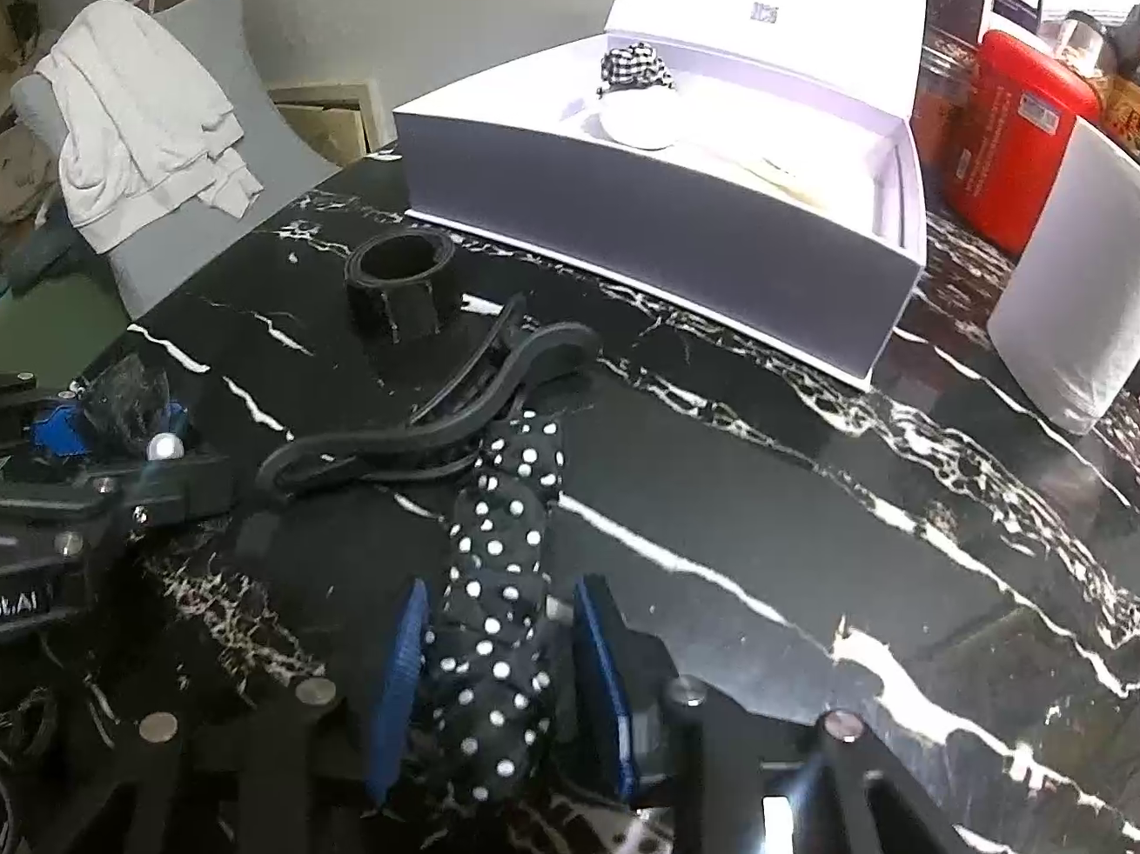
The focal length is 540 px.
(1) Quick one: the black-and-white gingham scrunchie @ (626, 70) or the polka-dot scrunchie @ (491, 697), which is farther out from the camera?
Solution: the black-and-white gingham scrunchie
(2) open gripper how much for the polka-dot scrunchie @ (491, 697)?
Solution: 2.4 centimetres
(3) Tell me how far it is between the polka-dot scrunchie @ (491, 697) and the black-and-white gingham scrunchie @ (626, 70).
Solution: 30.5 centimetres
